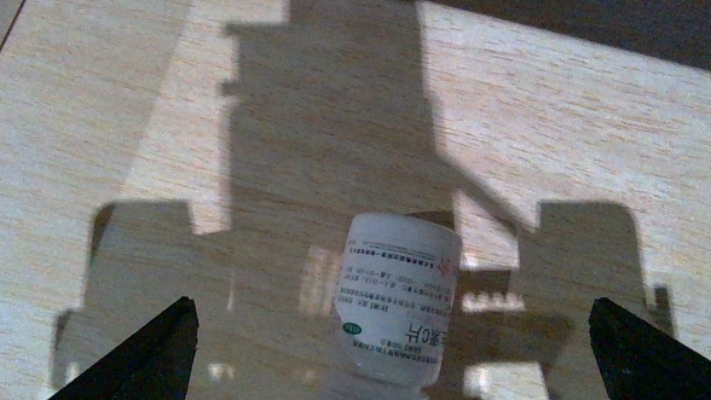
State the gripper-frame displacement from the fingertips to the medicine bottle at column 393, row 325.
Right 0.2 cm, then down 0.9 cm, then forward 0.7 cm
